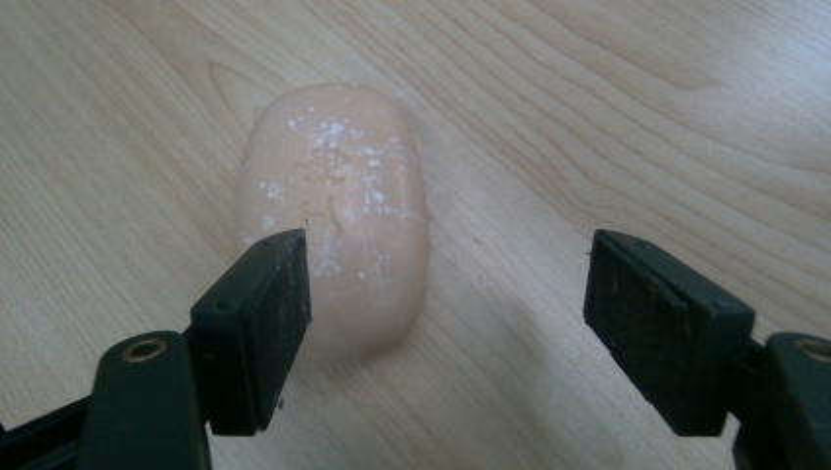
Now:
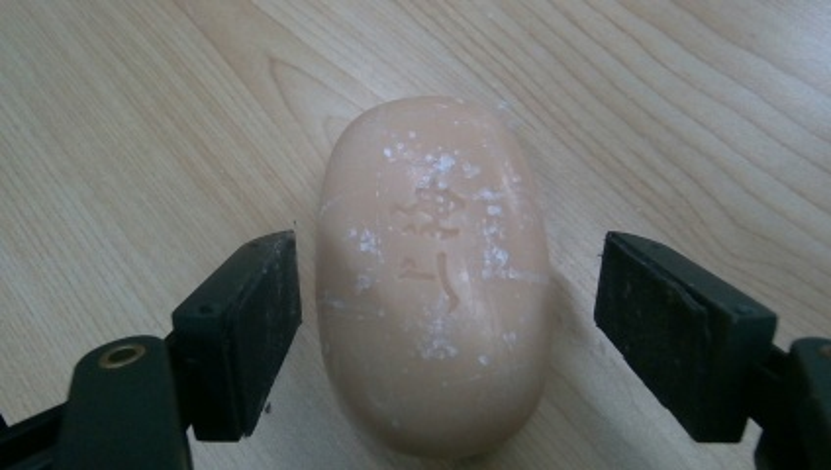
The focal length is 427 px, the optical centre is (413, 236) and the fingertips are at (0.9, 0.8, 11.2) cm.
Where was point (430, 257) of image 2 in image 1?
[322, 199]
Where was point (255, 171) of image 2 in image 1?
[194, 153]
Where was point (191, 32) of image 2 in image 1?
[141, 43]
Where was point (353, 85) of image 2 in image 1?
[278, 81]
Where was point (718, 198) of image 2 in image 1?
[574, 159]
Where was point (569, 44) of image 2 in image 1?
[456, 43]
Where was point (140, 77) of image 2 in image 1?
[96, 80]
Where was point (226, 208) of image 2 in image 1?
[169, 184]
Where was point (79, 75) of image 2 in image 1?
[42, 80]
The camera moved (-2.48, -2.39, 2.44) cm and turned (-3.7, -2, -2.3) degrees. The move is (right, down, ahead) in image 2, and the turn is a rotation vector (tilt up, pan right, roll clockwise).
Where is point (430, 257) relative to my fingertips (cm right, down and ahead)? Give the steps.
Same point in image 1: (322, 199)
Lens distortion: small
With the camera's turn undone = (322, 199) rotated by (3.7, 2, 2.3) degrees = (339, 168)
Parallax in x = 339 - 430 = -91 px
Pixels from centre = 339 - 413 = -74 px
Depth = (focal length * move right - pixels from centre * move ahead) / parallax = (427 * (-2.48) - (-74) * 2.44) / (-91) = (-1058.96 - (-180.56)) / (-91) = -878.4 / (-91) = 9.7 cm
Right of the camera = (x - centre x) * depth / focal length = (430 - 413) * 9.7 / 427 = 0.4 cm
Down from the camera = (y - centre y) * depth / focal length = (257 - 236) * 9.7 / 427 = 0.5 cm
From the fingertips = (right, down, depth) - fingertips = (0.4, 0.5, 9.7) - (0.9, 0.8, 11.2) = (-0.5, -0.3, -1.5) cm
Is that point where the fingertips would close? yes
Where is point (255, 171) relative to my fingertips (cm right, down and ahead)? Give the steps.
Same point in image 1: (194, 153)
Lens distortion: small
With the camera's turn undone = (194, 153) rotated by (3.7, 2, 2.3) degrees = (213, 117)
Parallax in y = 117 - 171 = -54 px
Pixels from centre = 117 - 236 = -119 px
Depth = (focal length * move down - pixels from centre * move ahead) / parallax = (427 * (-2.39) - (-119) * 2.44) / (-54) = (-1020.53 - (-290.36)) / (-54) = -730.17 / (-54) = 13.5 cm
Right of the camera = (x - centre x) * depth / focal length = (255 - 413) * 13.5 / 427 = -5.0 cm
Down from the camera = (y - centre y) * depth / focal length = (171 - 236) * 13.5 / 427 = -2.1 cm
From the fingertips = (right, down, depth) - fingertips = (-5.0, -2.1, 13.5) - (0.9, 0.8, 11.2) = (-5.9, -2.9, 2.3) cm
Is that point where the fingertips would close? no
